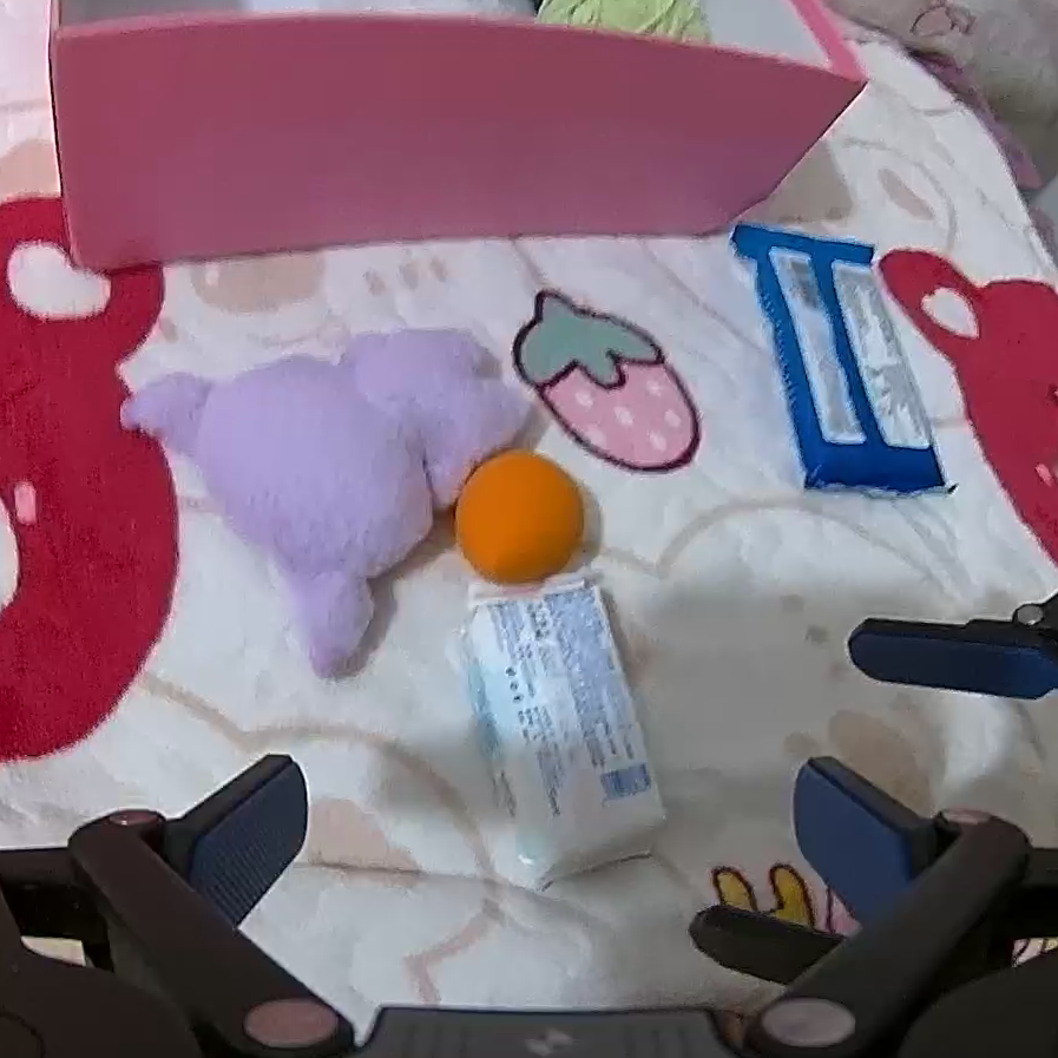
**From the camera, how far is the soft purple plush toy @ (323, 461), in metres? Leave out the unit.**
0.246

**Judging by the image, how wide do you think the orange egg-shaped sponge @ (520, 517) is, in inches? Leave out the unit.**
1.6

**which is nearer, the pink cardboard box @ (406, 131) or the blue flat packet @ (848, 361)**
pink cardboard box

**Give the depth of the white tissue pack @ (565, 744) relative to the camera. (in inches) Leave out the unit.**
9.9

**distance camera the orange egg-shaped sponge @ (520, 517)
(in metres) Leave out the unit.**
0.262

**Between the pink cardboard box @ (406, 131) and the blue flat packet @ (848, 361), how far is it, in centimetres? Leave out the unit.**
21.0

